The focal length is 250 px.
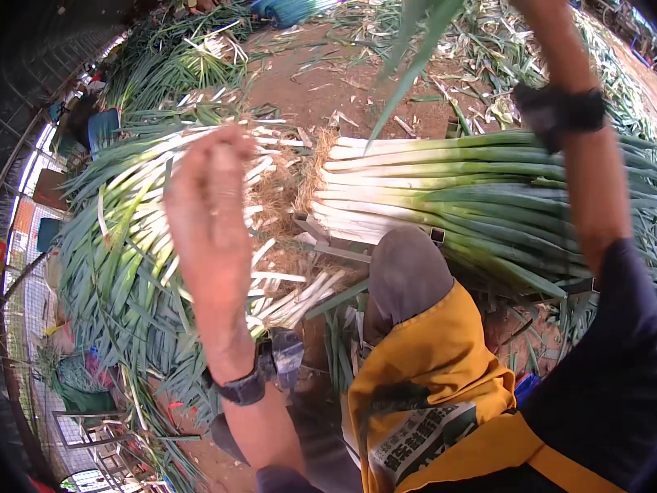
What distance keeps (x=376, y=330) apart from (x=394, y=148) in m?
0.510

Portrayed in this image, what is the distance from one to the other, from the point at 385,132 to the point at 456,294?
0.840 metres

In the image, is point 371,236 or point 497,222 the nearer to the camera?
point 497,222

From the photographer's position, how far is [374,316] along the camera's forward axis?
0.722 meters

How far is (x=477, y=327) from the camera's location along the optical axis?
0.352 metres

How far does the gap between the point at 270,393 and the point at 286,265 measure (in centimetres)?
65.6

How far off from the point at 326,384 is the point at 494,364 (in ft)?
2.007

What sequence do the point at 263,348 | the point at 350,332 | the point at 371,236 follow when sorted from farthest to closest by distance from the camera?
the point at 350,332 > the point at 371,236 > the point at 263,348

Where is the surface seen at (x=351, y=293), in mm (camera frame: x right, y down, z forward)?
(76, 160, 845)

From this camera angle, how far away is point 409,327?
37.5 cm

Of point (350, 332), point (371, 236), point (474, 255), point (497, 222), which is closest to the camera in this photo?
point (497, 222)

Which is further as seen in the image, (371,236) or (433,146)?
(371,236)

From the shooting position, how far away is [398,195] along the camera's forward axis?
49.6cm

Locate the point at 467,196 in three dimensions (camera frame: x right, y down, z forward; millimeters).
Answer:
(248, -91, 398)

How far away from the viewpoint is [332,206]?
57.7 centimetres

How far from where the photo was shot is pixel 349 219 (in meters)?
0.580

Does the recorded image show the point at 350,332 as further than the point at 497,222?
Yes

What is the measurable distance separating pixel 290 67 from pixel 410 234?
1448 mm

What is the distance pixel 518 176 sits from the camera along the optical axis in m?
0.359

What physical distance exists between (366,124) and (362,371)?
0.965 metres

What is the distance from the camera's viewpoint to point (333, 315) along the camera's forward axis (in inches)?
33.26

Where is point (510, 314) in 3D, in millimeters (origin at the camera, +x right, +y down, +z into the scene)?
(619, 231, 677)

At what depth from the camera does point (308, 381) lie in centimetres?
81.9
